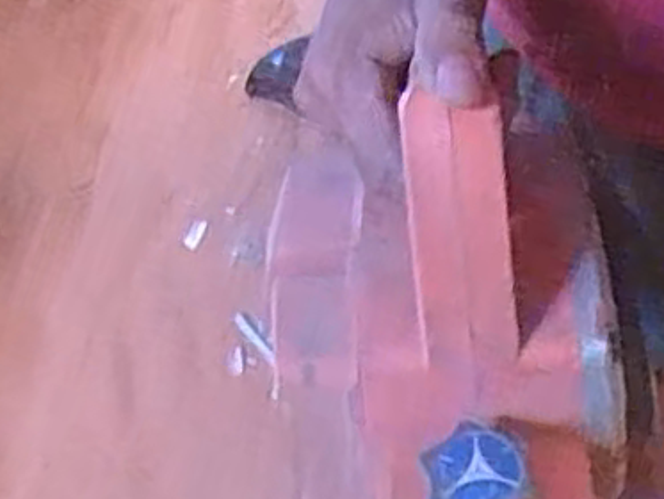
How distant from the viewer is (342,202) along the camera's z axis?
0.451 meters

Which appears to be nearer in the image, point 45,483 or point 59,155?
point 45,483

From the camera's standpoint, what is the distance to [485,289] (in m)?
0.372

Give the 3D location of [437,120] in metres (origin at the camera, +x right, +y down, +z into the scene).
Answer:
(0.034, -0.042, 0.363)

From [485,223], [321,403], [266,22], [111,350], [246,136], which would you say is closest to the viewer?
[485,223]

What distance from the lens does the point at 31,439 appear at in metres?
0.686

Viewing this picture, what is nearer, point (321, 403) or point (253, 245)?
point (321, 403)

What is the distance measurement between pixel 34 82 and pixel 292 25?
0.216m

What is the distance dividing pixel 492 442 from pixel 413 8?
0.501ft

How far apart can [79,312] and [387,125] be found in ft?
1.356

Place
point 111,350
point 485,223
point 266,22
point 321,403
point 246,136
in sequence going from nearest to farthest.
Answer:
1. point 485,223
2. point 321,403
3. point 111,350
4. point 246,136
5. point 266,22

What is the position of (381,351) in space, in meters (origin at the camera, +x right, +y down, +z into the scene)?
(0.017, 0.035, 0.391)

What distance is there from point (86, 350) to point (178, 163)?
0.529 ft

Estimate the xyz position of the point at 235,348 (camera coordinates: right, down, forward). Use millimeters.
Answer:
(-58, 59, 692)

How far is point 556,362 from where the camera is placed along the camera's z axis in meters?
0.382

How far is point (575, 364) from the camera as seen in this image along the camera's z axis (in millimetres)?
382

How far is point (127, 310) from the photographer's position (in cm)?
74.1

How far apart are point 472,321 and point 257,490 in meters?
0.285

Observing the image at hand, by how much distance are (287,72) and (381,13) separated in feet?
1.373

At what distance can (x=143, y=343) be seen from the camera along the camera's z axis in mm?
720

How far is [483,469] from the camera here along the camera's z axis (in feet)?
1.204

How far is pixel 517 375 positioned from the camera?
1.264 ft

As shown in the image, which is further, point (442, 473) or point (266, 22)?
point (266, 22)
